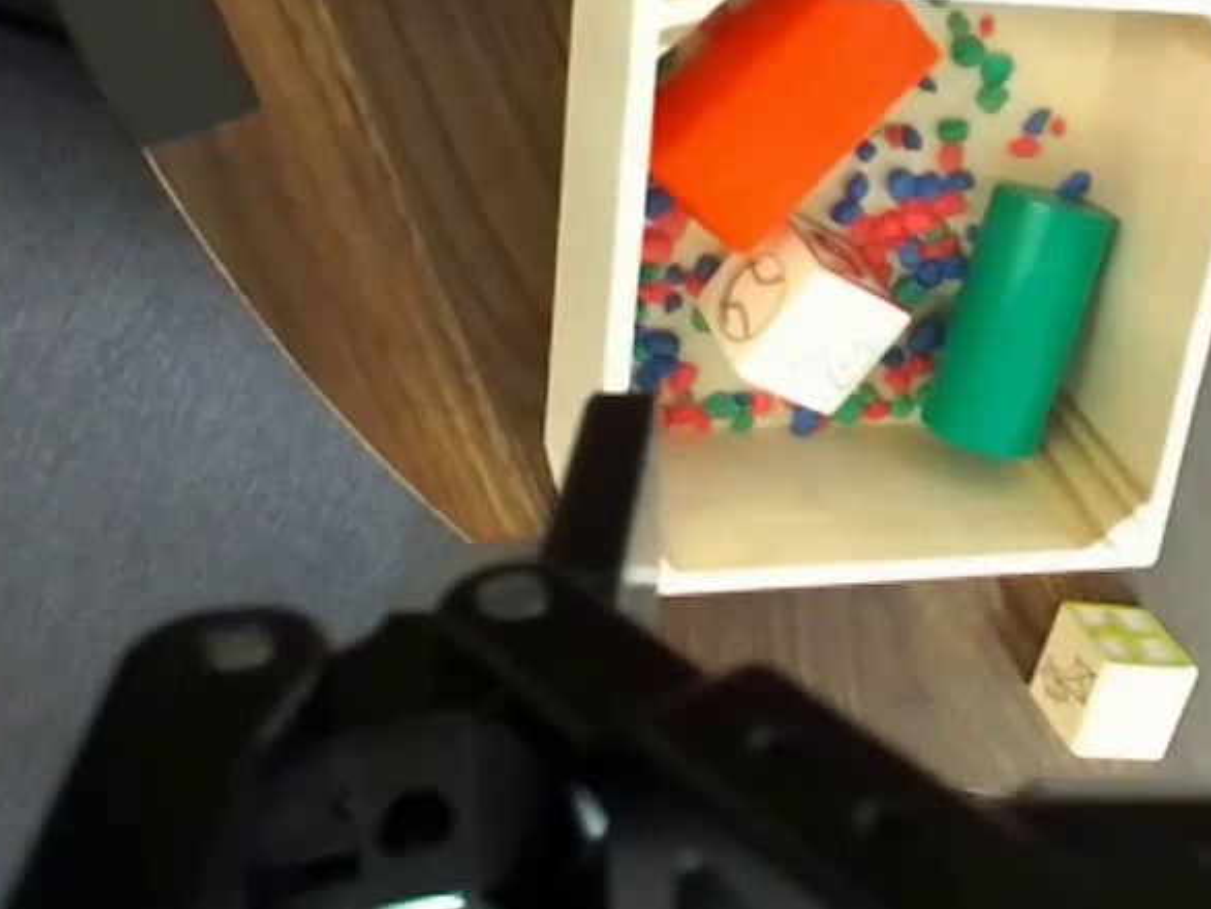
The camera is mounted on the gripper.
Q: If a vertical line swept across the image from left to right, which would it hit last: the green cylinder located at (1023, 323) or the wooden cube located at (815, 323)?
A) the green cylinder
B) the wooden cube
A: A
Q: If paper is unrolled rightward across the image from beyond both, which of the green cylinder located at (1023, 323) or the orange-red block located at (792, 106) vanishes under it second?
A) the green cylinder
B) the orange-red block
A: A
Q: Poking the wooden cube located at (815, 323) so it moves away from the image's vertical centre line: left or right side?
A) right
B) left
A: B
